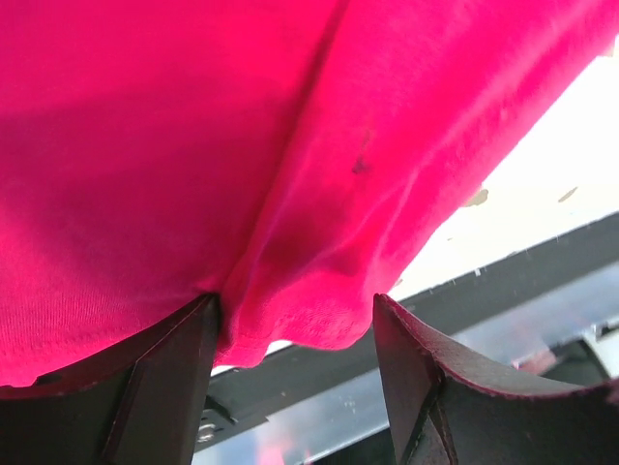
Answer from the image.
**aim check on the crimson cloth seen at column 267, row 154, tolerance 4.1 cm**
No

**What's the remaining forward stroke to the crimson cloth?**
Depth-wise, along the approach, the crimson cloth lies in front of the fingers by 0.9 cm.

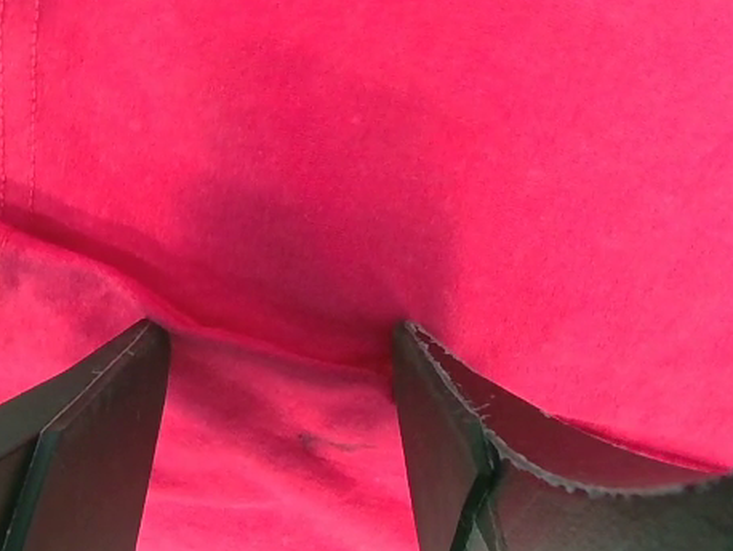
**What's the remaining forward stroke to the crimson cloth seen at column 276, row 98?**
Depth-wise, along the approach, the crimson cloth lies in front of the fingers by 2.6 cm.

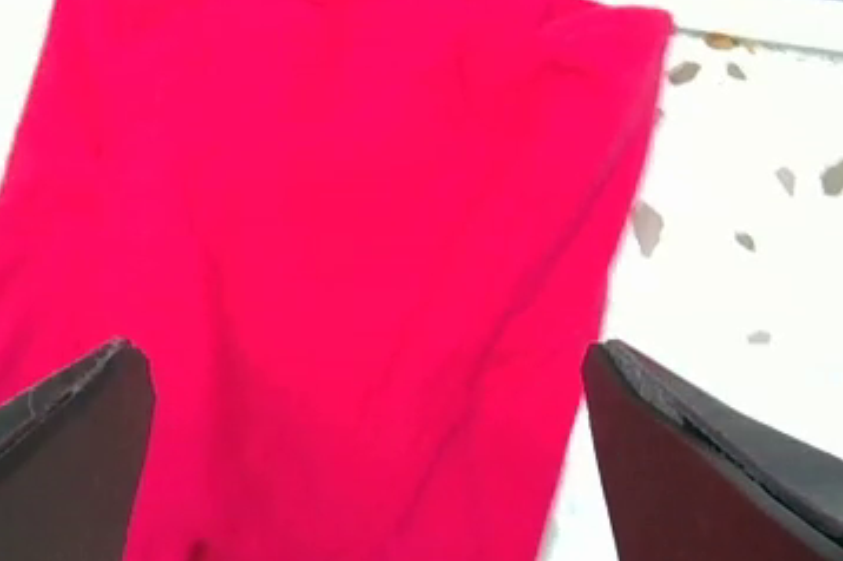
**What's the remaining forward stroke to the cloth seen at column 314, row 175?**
Depth-wise, along the approach, the cloth seen at column 314, row 175 lies in front of the fingers by 16.1 cm.

